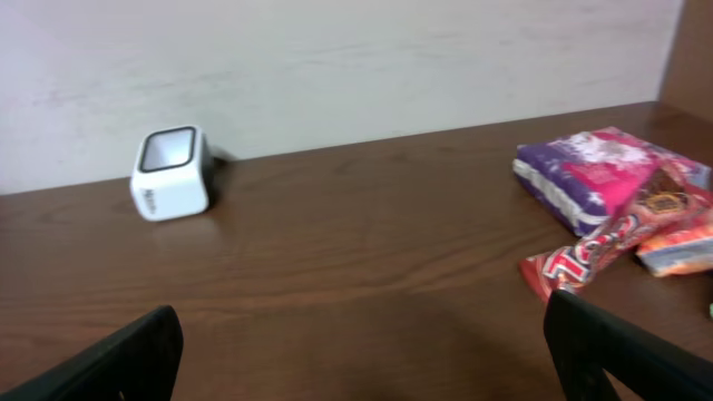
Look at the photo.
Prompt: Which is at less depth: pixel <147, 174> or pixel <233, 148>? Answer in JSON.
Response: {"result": "pixel <147, 174>"}

